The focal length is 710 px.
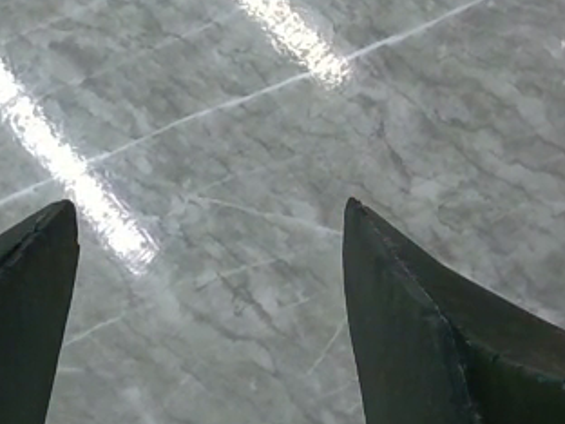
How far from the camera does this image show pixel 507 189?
1.032 ft

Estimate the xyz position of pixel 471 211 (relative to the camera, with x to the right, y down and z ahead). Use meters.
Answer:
(0.082, -0.001, 0.317)

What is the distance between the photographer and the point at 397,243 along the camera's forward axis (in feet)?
0.391

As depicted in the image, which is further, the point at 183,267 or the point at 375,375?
the point at 183,267

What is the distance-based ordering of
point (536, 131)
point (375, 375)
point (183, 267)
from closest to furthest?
point (375, 375), point (536, 131), point (183, 267)

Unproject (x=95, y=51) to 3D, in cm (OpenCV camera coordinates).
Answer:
(-9.4, -8.0, 34.4)

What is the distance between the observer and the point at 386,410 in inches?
4.37

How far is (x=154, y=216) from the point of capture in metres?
0.338

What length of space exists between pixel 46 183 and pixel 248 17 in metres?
0.129

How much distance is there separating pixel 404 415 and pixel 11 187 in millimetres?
296

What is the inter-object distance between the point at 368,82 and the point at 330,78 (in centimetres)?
1.7

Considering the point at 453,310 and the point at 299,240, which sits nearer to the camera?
the point at 453,310

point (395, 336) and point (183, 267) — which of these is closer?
point (395, 336)

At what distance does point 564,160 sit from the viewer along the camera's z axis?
31.1 cm

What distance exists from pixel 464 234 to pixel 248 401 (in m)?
0.121

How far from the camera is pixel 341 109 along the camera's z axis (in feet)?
1.068

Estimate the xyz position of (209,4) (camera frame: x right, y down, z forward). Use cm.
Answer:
(-3.6, -10.0, 33.6)

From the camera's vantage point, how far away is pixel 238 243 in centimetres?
33.2

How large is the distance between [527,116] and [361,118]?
71 millimetres

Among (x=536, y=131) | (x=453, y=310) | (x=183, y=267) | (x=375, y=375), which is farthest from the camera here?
(x=183, y=267)

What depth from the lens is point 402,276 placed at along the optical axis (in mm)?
103

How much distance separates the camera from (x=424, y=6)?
1.052 ft

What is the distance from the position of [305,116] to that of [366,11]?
56 millimetres
